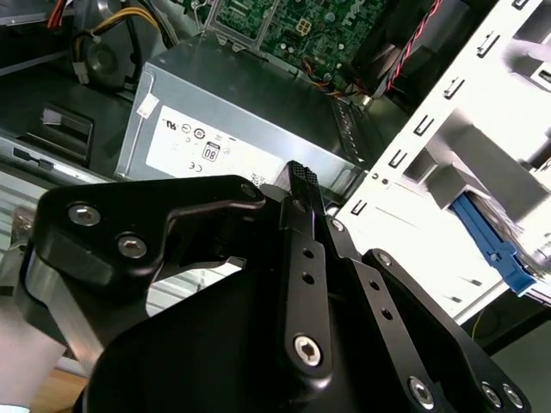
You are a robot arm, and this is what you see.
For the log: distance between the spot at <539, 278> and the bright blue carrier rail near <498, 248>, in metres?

My estimate is 0.036m.

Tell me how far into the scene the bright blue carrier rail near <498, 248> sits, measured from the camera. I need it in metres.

Approximately 0.284m.

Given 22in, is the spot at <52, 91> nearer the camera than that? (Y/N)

Y

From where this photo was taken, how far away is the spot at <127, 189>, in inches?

About 3.4in.

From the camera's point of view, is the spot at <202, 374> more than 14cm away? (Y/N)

N

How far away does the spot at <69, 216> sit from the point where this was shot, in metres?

0.071m from the camera.

